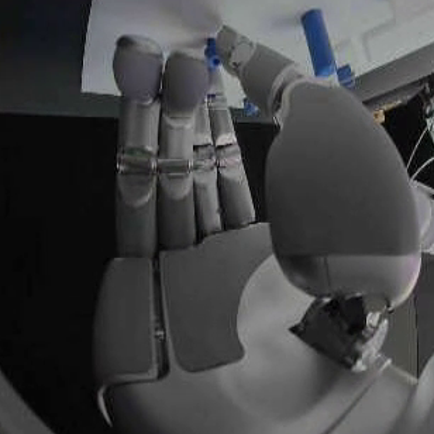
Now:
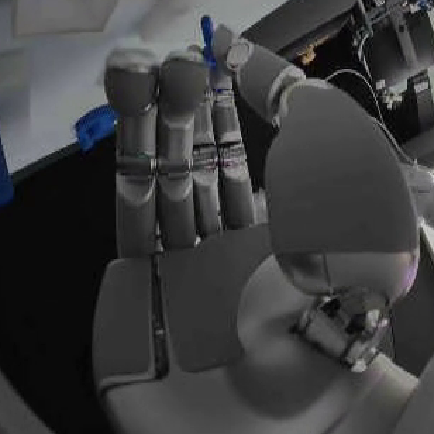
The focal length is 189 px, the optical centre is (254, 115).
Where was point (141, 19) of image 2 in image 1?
[376, 28]
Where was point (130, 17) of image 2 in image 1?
[376, 24]
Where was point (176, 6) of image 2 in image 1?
[391, 30]
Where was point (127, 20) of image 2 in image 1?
[373, 24]
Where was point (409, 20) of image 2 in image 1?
out of view
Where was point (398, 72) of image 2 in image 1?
out of view
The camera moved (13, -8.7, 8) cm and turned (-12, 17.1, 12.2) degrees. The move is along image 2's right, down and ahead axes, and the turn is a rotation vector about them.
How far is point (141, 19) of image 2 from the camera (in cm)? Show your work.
Match in image 1: (376, 28)
Lens distortion: too large to triangulate
Estimated depth ≈ 10.2 cm
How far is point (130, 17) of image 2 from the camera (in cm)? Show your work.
Match in image 1: (376, 24)
Lens distortion: too large to triangulate
Estimated depth ≈ 9.4 cm
